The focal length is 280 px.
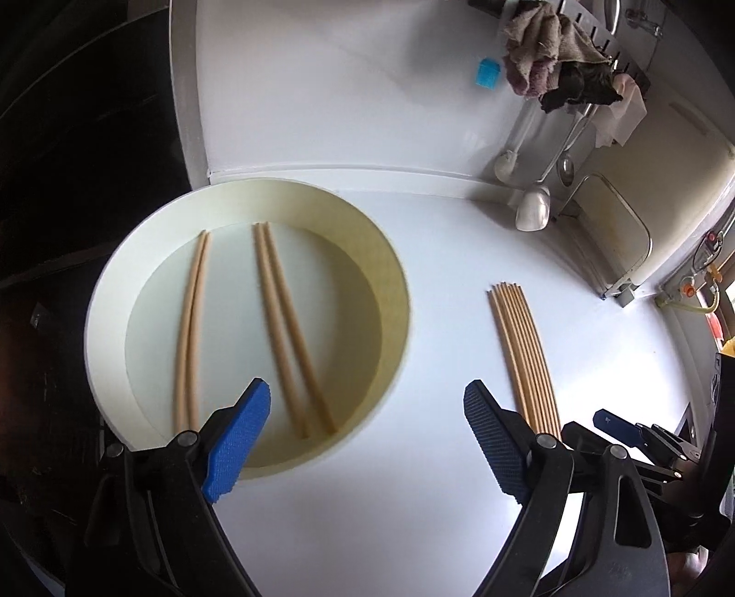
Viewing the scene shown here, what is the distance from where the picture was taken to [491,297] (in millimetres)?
343

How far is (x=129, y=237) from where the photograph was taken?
19.9 centimetres

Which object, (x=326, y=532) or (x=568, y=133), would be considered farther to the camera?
(x=568, y=133)

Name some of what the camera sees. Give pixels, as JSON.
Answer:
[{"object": "round white tray", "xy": [109, 285]}]

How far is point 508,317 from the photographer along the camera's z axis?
0.329 metres

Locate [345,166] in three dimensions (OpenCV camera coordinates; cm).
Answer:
(-3.1, -20.4, 37.7)

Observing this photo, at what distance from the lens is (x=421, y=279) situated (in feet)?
1.106

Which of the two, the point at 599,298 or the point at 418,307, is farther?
the point at 599,298

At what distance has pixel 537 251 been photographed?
42.7 centimetres

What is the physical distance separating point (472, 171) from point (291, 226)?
1.073 ft

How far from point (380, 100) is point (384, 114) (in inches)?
0.87

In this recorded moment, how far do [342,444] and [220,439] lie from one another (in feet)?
0.312

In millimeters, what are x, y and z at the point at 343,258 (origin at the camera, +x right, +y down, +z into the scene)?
(-25, -52, 298)

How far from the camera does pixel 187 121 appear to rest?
0.214 meters

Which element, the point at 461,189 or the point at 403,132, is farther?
the point at 461,189

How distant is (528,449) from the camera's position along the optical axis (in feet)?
0.214

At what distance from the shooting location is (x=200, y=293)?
0.242m

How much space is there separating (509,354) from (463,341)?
0.207 feet
